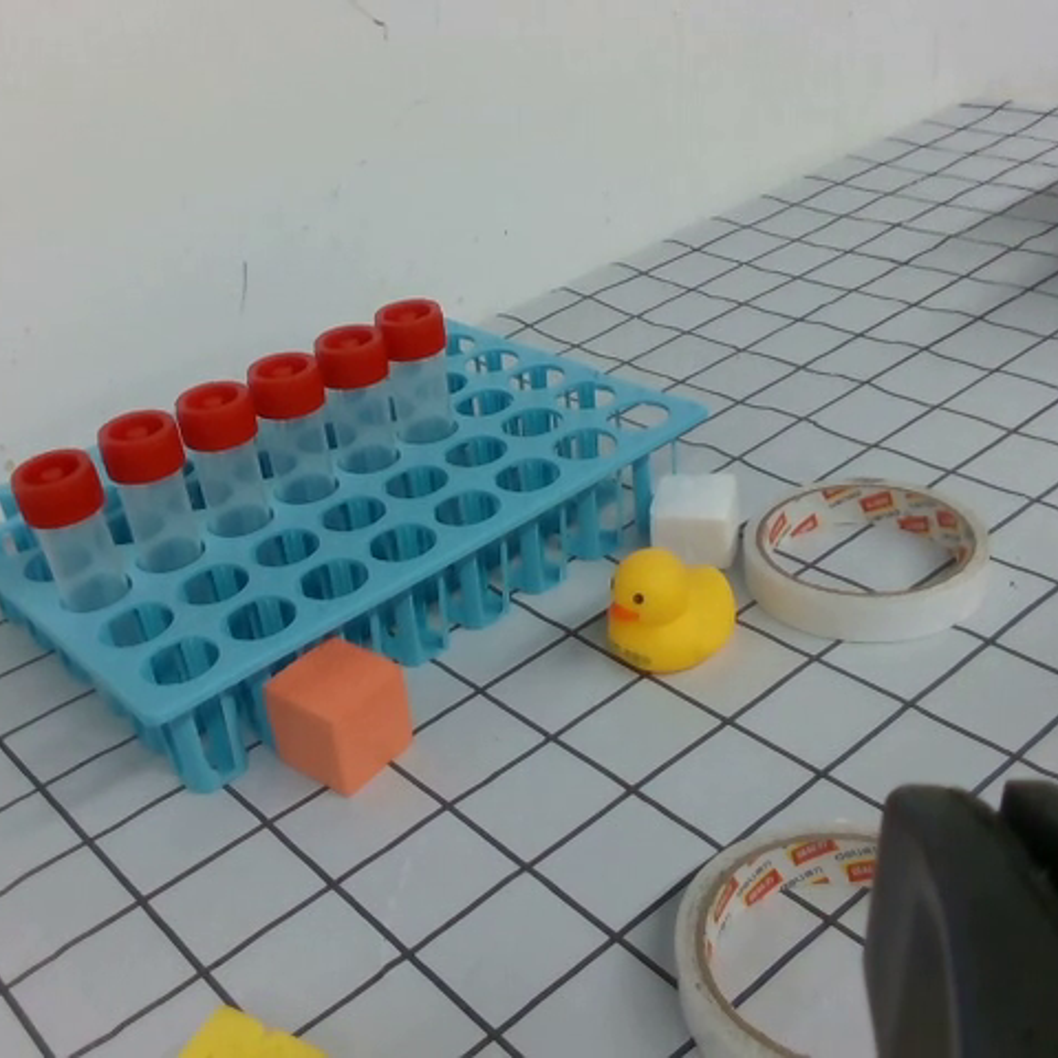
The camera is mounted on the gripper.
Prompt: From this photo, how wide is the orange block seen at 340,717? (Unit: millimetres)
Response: About 52 mm, judging by the image.

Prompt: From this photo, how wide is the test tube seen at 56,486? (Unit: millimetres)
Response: About 23 mm, judging by the image.

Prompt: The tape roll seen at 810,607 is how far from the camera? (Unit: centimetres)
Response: Maybe 49.8 cm.

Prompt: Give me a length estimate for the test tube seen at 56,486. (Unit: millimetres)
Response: About 57 mm, I think.

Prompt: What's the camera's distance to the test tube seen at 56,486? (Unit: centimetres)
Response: Maybe 45.0 cm.

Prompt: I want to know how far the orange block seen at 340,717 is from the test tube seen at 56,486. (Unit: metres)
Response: approx 0.123 m

